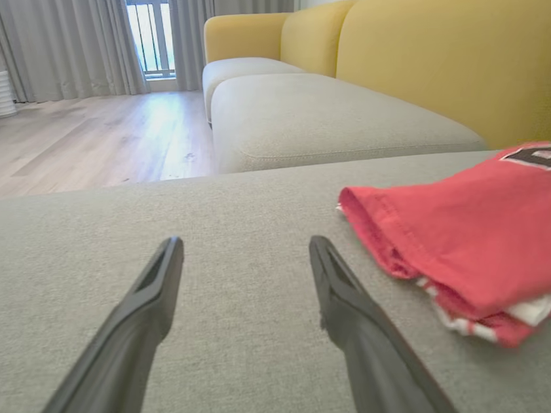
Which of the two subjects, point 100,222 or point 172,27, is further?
point 172,27

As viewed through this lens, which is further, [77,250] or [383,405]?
[77,250]

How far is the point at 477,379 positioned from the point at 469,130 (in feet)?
2.224

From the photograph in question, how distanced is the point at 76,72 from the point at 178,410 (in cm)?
387.0

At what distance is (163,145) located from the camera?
5.707 feet

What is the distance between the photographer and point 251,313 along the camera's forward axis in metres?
0.202

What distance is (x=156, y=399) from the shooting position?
150mm

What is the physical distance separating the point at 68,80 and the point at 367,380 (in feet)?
13.025

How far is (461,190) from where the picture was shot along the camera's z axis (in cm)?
23.5

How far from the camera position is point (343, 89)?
106.3cm

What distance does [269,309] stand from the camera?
0.669 feet

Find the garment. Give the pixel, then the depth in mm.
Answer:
(507, 232), 215 mm

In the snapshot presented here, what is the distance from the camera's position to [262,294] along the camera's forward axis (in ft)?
0.709

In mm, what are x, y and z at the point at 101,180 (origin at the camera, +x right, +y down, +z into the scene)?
(-751, -115, 1322)

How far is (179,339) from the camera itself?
0.595ft

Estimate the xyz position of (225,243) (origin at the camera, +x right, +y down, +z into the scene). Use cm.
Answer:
(-4.2, 3.1, 26.6)

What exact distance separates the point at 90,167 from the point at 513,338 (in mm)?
1645

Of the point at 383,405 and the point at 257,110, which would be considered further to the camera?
the point at 257,110
